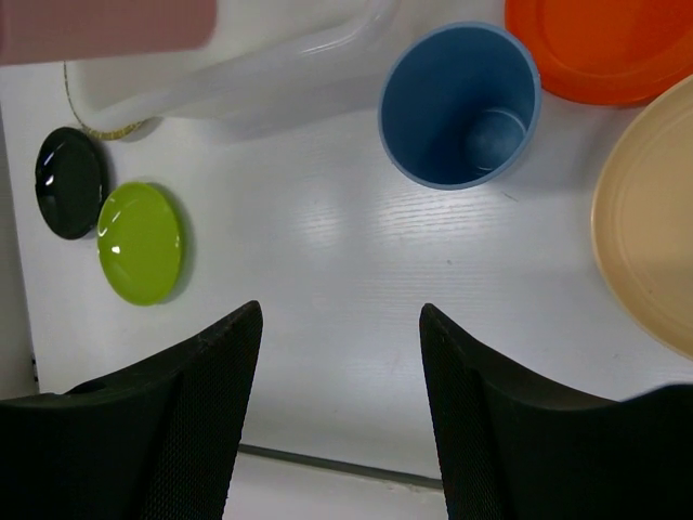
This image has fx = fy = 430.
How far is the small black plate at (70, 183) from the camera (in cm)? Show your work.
True size ≈ 14.9 cm
Opposite edges: (72, 128), (72, 239)
Size in the image = 239 - 128 = 111 px
Depth = focal length * true size / size in the image = 430 * 14.9 / 111 = 57.7 cm
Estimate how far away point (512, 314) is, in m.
0.34
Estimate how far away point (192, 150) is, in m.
0.48
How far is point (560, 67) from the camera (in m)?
0.30
